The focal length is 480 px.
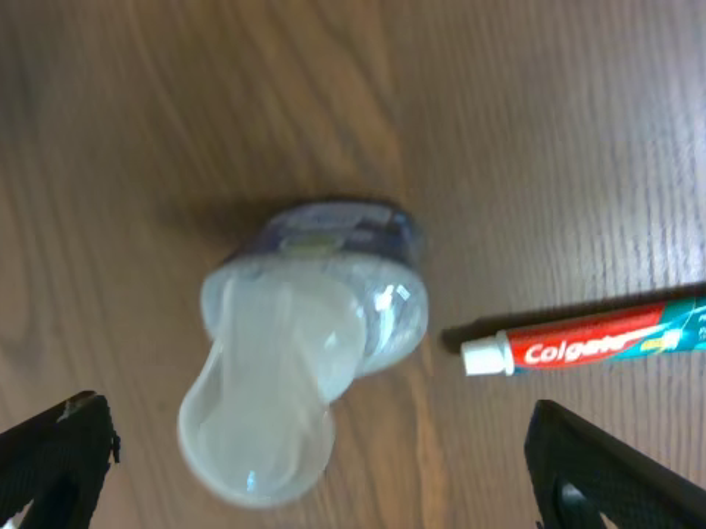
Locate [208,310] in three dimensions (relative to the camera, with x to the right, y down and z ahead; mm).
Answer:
(-53, 17, 170)

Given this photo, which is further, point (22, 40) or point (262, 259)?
point (22, 40)

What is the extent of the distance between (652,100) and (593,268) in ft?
0.27

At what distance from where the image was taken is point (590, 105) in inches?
8.88

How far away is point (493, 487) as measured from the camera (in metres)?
0.30

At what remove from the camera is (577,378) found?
269 mm

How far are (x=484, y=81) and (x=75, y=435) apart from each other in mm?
217

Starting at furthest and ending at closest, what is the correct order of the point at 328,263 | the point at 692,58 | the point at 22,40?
1. the point at 22,40
2. the point at 692,58
3. the point at 328,263

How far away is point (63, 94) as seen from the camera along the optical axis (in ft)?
0.82

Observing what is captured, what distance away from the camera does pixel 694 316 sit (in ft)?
0.78

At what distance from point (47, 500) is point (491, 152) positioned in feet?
0.72

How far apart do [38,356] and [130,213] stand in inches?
5.21

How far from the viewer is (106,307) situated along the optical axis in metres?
0.29

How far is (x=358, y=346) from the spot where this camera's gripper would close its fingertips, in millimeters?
54

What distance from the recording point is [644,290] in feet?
0.82

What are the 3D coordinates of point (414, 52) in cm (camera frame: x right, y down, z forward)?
(2.8, -10.0, 22.5)

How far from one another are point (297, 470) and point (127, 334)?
23.1cm

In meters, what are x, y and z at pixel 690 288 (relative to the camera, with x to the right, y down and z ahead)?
(0.165, 0.012, 0.247)

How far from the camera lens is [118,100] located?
9.71 inches

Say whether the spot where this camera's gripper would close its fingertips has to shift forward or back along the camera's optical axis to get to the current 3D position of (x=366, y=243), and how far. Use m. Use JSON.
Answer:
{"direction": "forward", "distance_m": 0.085}

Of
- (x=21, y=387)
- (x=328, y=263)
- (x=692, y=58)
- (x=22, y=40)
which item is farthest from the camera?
(x=21, y=387)

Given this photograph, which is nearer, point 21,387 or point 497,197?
point 497,197

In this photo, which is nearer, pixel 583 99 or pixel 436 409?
pixel 583 99

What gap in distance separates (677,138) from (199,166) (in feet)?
0.76

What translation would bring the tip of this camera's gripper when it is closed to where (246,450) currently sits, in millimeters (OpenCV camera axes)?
(-15, 6, 8)

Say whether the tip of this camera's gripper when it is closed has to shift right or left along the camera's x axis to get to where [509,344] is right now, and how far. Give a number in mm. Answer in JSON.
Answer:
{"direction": "right", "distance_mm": 87}

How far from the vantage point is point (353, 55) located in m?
0.23
